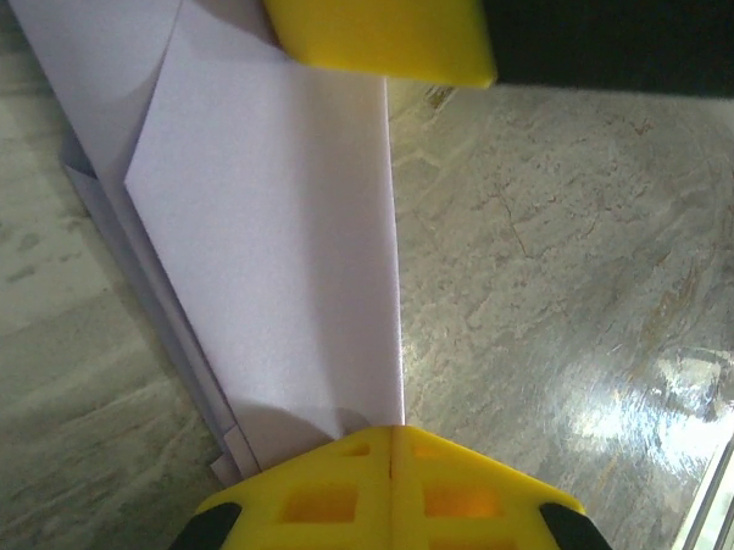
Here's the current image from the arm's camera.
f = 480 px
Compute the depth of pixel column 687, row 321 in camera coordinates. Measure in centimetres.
18.4 cm

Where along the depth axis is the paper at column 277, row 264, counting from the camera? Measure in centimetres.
7.7 cm

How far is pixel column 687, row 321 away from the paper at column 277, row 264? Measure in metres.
0.178 m

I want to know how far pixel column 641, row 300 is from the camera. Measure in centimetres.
16.1 cm

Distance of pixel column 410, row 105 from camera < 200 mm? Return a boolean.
true

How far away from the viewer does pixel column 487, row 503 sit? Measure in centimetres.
6.8 cm

